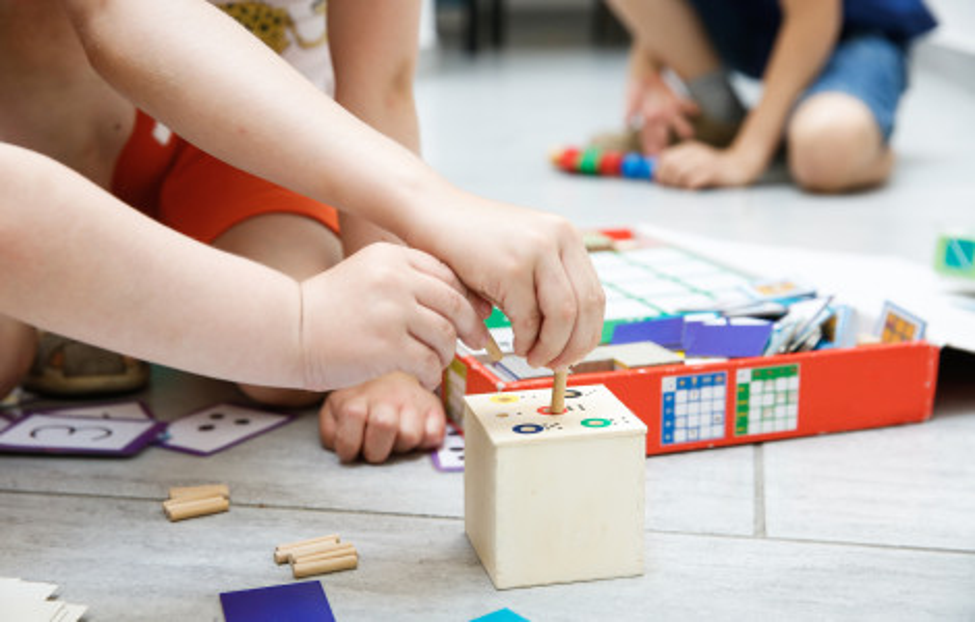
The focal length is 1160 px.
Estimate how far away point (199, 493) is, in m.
0.796
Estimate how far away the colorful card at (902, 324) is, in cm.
98.3
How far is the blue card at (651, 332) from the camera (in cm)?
95.2
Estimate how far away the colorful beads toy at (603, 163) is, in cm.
202.3
